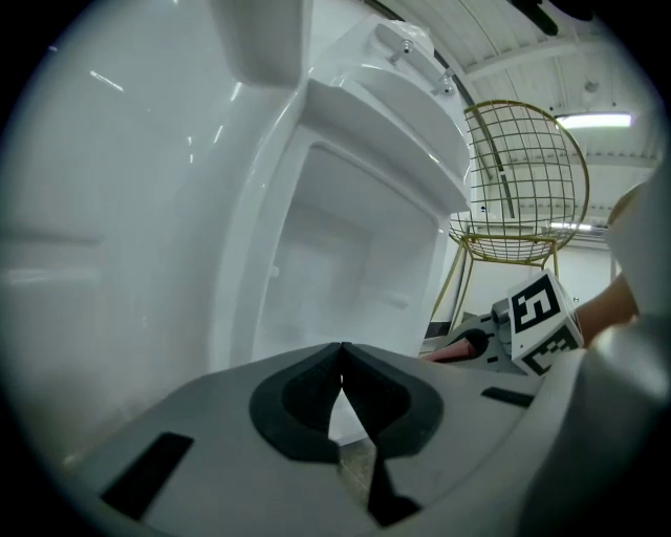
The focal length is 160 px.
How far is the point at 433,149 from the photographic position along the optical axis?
0.498 feet

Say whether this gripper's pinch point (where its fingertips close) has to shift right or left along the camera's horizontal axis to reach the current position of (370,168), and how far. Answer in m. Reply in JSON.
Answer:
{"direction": "right", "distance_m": 0.031}

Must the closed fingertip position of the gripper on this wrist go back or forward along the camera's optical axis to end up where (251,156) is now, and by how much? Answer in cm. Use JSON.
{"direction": "back", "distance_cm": 2.8}

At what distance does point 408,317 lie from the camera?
0.838 ft

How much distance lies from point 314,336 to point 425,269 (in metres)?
0.27

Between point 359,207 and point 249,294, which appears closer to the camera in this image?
point 249,294

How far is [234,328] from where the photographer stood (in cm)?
12.1

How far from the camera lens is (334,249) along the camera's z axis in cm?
33.8

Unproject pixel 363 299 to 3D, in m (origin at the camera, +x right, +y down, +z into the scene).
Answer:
(0.060, 0.079, 0.364)

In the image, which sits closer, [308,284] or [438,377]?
[438,377]

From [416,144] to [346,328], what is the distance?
0.38 m

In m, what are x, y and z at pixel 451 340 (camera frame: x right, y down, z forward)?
(0.169, 0.111, 0.193)

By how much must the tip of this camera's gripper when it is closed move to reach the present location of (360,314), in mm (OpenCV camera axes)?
(45, 62, 259)

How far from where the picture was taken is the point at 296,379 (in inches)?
2.47

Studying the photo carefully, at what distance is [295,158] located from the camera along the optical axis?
0.427 feet

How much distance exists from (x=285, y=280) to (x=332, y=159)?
22.5 centimetres

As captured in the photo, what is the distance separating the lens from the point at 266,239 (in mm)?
129

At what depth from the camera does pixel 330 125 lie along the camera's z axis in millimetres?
135

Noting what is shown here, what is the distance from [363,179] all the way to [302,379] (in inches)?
8.50

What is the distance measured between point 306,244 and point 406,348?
26.7cm

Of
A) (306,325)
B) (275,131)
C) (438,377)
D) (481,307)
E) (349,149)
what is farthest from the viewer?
(481,307)

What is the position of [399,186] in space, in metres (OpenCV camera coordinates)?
(0.083, -0.108, 0.191)

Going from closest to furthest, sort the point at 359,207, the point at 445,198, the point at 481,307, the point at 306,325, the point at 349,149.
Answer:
the point at 349,149 < the point at 445,198 < the point at 359,207 < the point at 306,325 < the point at 481,307

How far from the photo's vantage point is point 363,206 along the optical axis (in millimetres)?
262

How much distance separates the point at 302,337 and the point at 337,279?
0.15 m

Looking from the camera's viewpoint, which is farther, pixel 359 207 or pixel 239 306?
pixel 359 207

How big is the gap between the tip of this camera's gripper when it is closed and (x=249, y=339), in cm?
9.5
